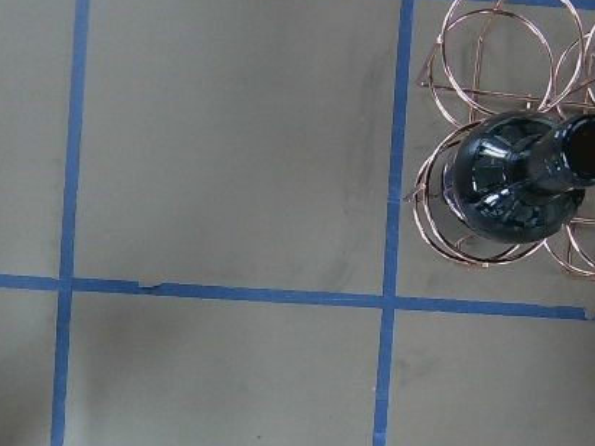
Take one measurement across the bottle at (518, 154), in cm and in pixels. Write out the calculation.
True size ≈ 6.7 cm
Edge pixels: (483, 122), (577, 207)
Size in the image = √((577 − 483)² + (207 − 122)²) = 127 px
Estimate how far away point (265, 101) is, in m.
0.505
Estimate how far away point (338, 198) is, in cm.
51.0
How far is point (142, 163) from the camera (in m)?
0.504
